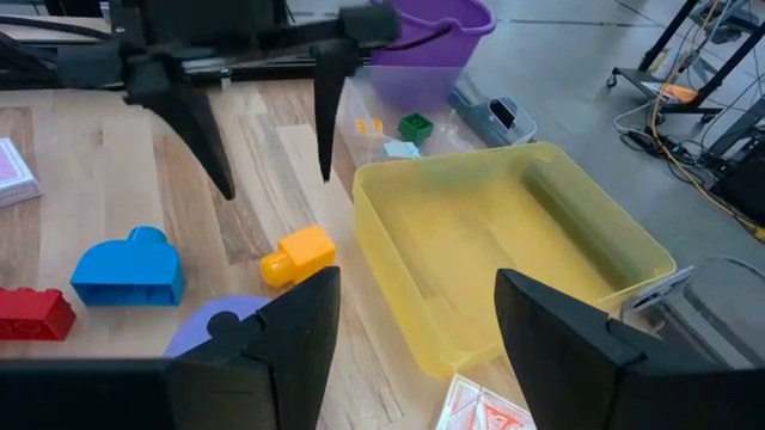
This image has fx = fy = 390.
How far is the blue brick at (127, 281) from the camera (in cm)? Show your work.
Physical size ≈ 4.8 cm
Edge pixels: (127, 239), (127, 305)
Size in pixels = 305 − 239 = 66 px
Distance from the camera = focal length × physical size / size in pixels = 390 × 4.8 / 66 = 28.4 cm
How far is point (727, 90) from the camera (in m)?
2.843
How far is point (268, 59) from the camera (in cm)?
22.7
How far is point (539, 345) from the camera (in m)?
0.081
